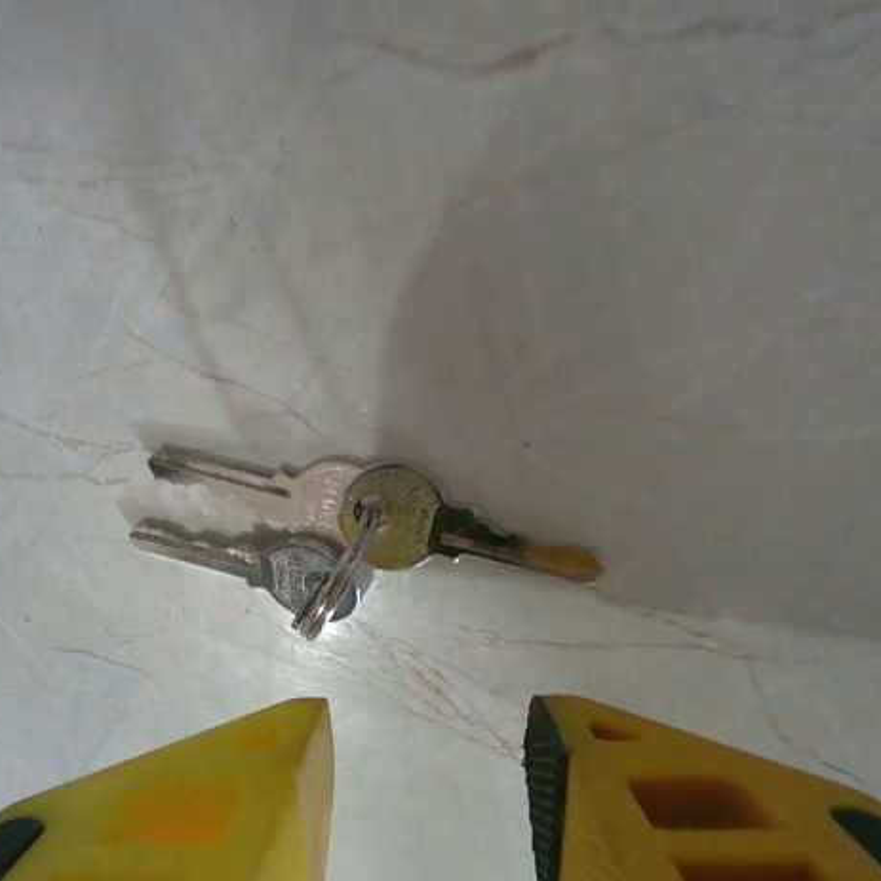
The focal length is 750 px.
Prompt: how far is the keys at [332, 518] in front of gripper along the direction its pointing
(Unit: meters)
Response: 0.032 m

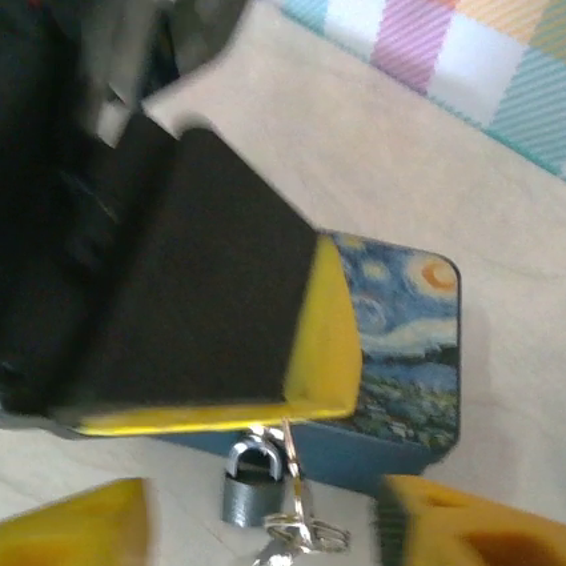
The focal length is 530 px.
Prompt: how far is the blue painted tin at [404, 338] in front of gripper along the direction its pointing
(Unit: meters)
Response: 0.170 m

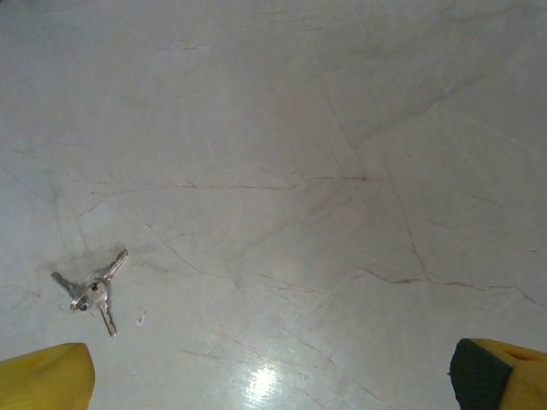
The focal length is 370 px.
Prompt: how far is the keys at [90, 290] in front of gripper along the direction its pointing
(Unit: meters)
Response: 0.129 m

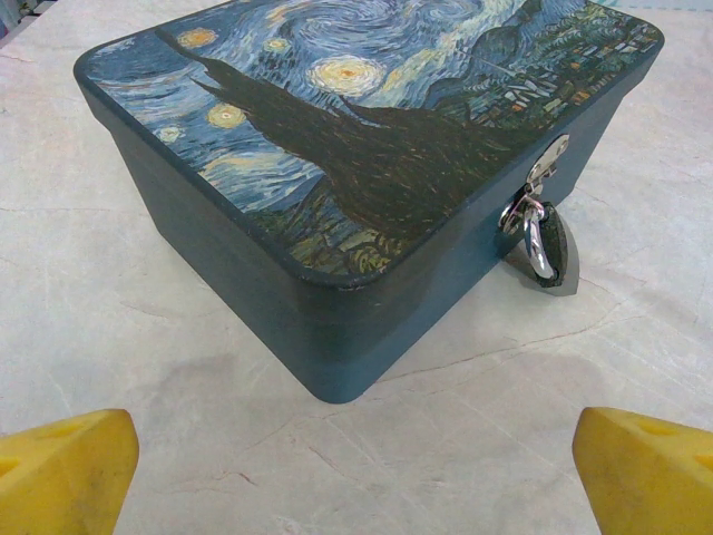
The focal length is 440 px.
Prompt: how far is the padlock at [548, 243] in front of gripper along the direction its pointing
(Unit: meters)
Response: 0.070 m

